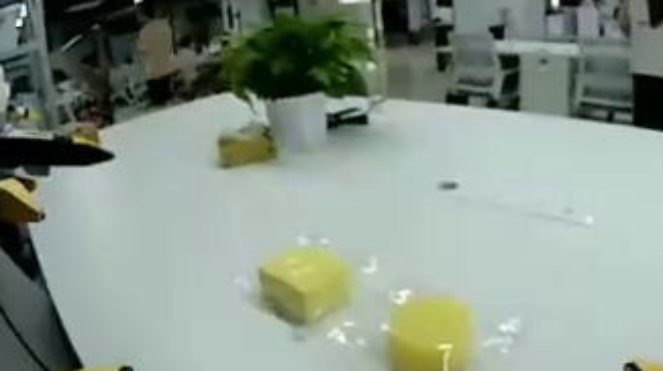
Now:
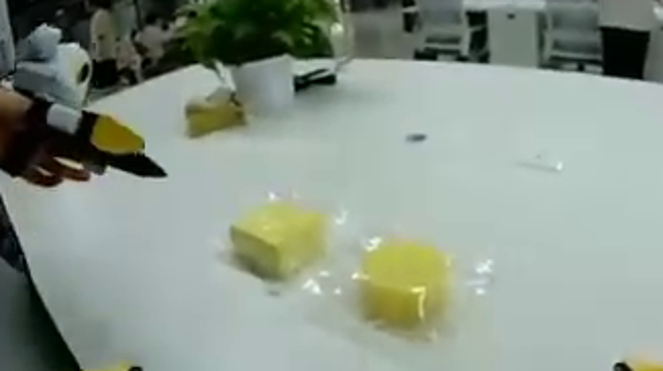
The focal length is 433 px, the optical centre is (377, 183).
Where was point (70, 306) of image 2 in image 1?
[90, 331]
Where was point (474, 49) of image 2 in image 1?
[505, 93]
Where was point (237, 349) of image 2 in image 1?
out of view
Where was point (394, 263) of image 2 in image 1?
[422, 319]
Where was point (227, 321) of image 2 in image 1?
[250, 363]
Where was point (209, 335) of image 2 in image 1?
out of view
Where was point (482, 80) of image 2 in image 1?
[514, 128]
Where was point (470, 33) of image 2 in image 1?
[502, 76]
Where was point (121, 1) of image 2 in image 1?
[157, 20]
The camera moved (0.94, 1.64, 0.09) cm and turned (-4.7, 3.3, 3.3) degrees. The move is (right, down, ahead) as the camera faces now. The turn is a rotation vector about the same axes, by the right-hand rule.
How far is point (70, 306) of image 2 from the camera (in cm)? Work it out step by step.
Match in image 1: (90, 331)
Lens distortion: too large to triangulate
Depth ≈ 39.7 cm
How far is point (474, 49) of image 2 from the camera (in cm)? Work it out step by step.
Match in image 1: (505, 93)
Lens distortion: small
With the camera's turn undone = (505, 93) rotated by (4.7, -3.3, -3.3) degrees = (474, 50)
Parallax in y = 50 - 49 = 1 px, too small to triangulate
Depth ≈ 336.6 cm
